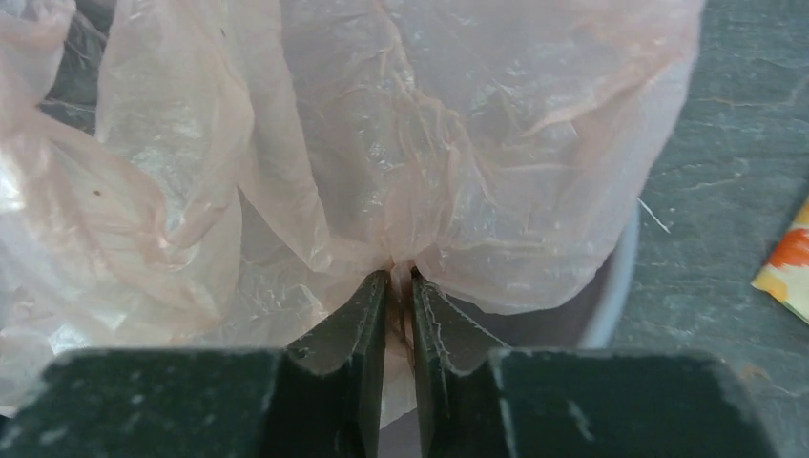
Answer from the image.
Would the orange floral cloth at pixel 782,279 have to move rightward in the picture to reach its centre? no
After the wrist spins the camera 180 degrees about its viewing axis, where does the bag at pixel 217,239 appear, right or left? right
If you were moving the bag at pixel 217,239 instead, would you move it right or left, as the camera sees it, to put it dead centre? right
